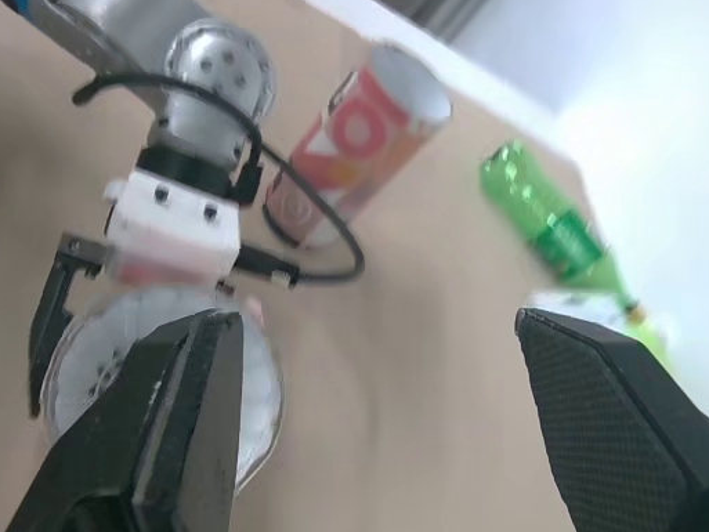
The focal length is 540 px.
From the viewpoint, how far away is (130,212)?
0.198m

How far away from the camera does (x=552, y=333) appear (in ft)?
0.301

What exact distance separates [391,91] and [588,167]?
0.574m

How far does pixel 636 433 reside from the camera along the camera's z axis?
2.65 inches

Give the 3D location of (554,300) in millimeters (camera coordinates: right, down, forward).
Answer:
(206, 36, 564)

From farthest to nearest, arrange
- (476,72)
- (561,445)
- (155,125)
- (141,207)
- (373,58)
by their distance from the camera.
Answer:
(476,72)
(373,58)
(155,125)
(141,207)
(561,445)

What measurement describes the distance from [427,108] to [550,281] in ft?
1.106

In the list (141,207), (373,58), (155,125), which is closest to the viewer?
(141,207)

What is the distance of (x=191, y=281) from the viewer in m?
0.212

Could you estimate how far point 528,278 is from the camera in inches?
22.41

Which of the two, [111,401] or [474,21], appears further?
[474,21]

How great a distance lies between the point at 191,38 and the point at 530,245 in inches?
17.85

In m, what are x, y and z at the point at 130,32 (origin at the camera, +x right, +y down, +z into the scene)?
(-0.105, -0.110, 0.250)

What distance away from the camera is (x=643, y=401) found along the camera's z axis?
6.8 cm

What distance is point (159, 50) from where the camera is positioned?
10.13 inches

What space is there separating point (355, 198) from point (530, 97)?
0.690 m

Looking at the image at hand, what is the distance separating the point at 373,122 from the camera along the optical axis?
0.335m

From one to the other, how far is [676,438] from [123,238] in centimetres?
18.6

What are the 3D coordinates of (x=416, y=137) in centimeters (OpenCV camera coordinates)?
(3.8, -7.8, 33.2)

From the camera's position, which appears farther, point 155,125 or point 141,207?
point 155,125

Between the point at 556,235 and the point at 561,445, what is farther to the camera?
the point at 556,235

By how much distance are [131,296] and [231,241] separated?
0.055 m

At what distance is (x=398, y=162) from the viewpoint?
1.146 ft
